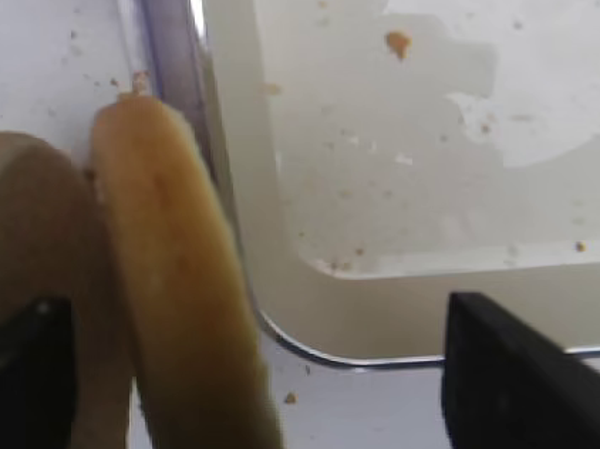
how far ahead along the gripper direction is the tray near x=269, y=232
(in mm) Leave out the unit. 58
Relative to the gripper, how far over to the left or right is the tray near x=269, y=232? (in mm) right: 3
